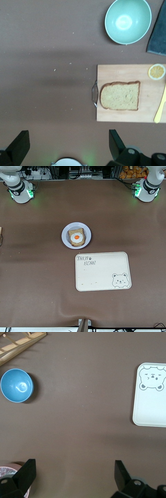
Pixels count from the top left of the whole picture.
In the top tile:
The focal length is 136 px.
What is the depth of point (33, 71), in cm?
53.0
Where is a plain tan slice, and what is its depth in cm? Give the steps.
Position in the image: (120, 95)
Endpoints: (100, 96), (138, 96)
Size in the image = 138 - 100 = 38 px
Real size ≈ 14.1 cm
Depth = focal length × real size / size in the image = 136 × 14.1 / 38 = 50.5 cm
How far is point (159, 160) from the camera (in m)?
0.09
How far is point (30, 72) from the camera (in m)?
0.53
